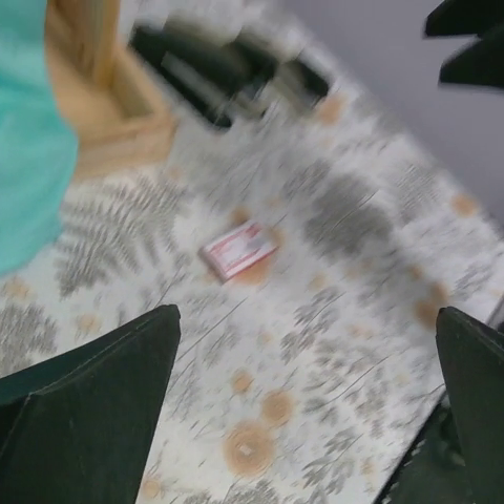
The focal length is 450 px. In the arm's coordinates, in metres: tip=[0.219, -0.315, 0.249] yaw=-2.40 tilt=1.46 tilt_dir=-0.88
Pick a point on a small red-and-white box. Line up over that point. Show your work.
Small red-and-white box: pixel (243, 247)
Going straight down, the gripper lands at: (169, 444)
Offset right in the picture ≈ 0.038 m
Offset up in the picture ≈ 0.185 m
Picture right, in the arm's axes = (cos(yaw), sin(yaw)) = (cos(-2.40), sin(-2.40)) = (-0.737, -0.675)
Picture up, in the arm's axes = (-sin(yaw), cos(yaw)) = (0.675, -0.737)
Move = offset right · picture right + offset up · picture up = 0.038 · (-0.737, -0.675) + 0.185 · (0.675, -0.737) = (0.097, -0.162) m
Target = tip + move = (0.219, -0.315) + (0.097, -0.162) = (0.316, -0.477) m
Distance to move = √(0.097² + (-0.162)²) = 0.189 m
Already lined up (within 0.02 m)? 0.189 ≥ 0.02, so no
